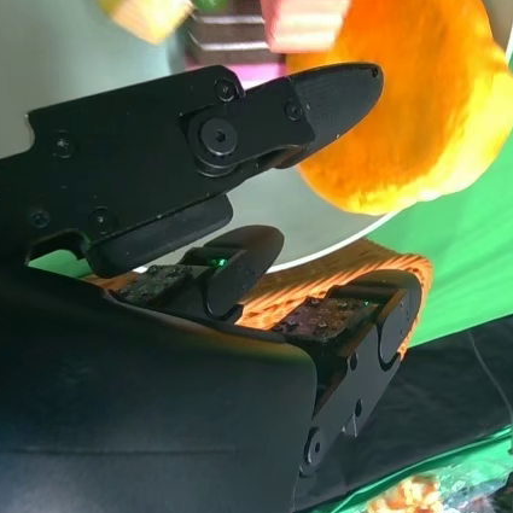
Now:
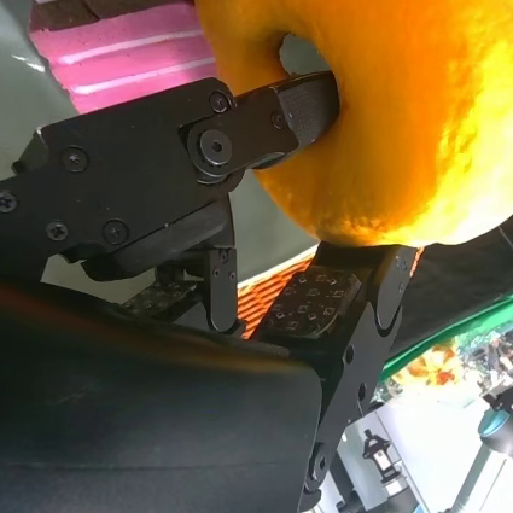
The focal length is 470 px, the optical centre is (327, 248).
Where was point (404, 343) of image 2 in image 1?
[385, 468]
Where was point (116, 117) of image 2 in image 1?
on the gripper
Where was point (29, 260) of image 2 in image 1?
on the gripper
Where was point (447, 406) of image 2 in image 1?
out of view
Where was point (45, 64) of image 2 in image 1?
hidden
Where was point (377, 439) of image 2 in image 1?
out of view
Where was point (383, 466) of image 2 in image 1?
out of view
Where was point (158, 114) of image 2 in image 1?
on the gripper
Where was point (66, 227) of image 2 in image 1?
on the gripper
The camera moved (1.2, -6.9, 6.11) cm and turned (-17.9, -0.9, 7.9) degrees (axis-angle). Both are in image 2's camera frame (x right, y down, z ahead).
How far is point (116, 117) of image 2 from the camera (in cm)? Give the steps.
Match in image 1: it moves with the camera, so can't triangulate
Estimated depth: about 7.1 cm
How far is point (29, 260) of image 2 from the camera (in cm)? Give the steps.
Match in image 1: it moves with the camera, so can't triangulate
Estimated depth: about 6.5 cm
